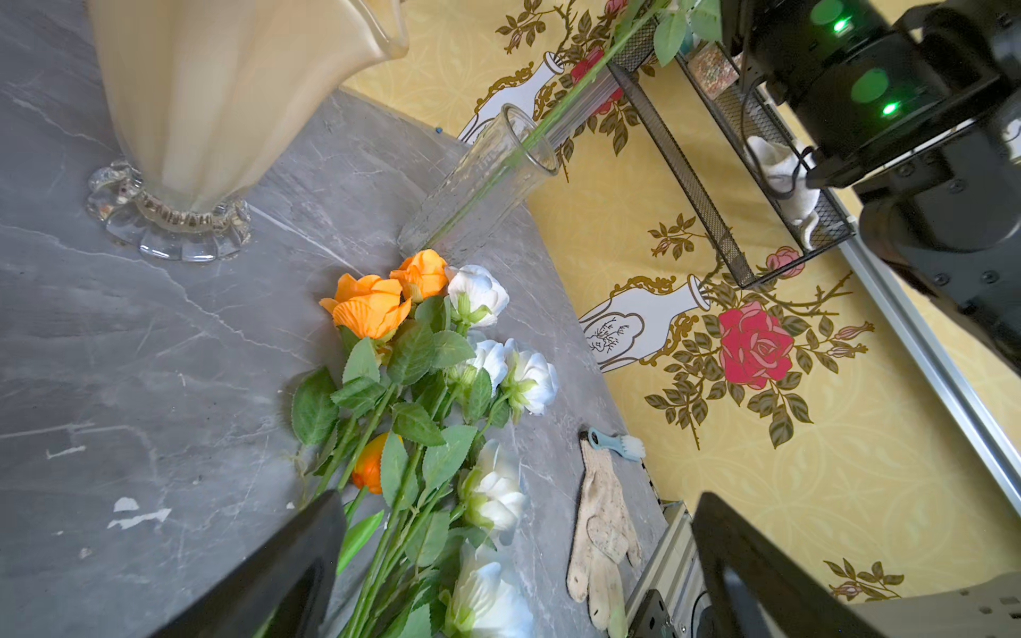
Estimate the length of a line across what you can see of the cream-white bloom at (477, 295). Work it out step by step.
Real size ≈ 6.3 cm
Edge pixels: (450, 298), (506, 292)
Size in pixels = √((506 - 450)² + (298 - 292)²) = 56 px
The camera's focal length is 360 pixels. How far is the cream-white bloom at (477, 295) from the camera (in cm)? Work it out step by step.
Depth = focal length × real size / size in pixels = 360 × 6.3 / 56 = 40.5 cm
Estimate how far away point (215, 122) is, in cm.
18.7
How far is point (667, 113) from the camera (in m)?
0.658
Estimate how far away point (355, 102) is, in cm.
49.7
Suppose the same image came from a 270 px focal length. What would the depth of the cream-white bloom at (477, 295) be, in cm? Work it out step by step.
Depth = focal length × real size / size in pixels = 270 × 6.3 / 56 = 30.4 cm
